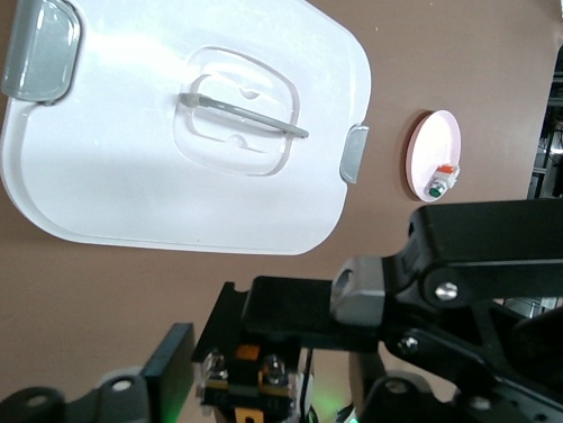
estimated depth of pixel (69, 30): 26.6 cm
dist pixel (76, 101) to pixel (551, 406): 28.9 cm
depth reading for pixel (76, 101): 27.9 cm
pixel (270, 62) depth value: 37.1 cm
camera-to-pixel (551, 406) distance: 12.4 cm
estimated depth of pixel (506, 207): 13.3 cm
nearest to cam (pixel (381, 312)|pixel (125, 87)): pixel (381, 312)
